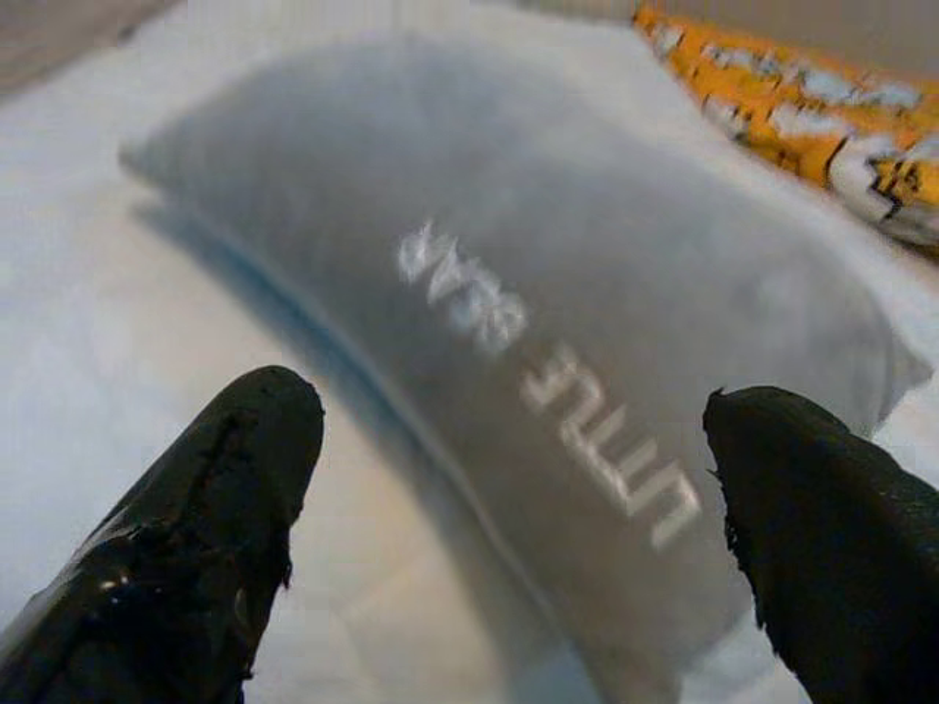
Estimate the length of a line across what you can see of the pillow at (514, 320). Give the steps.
Real size ≈ 18.5 cm
Edge pixels: (406, 419), (689, 163)
Size in pixels = sqrt((689 - 406)^2 + (419 - 163)^2) = 382 px
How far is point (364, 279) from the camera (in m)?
0.270
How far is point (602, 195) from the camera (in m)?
0.260
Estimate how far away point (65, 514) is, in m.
0.255
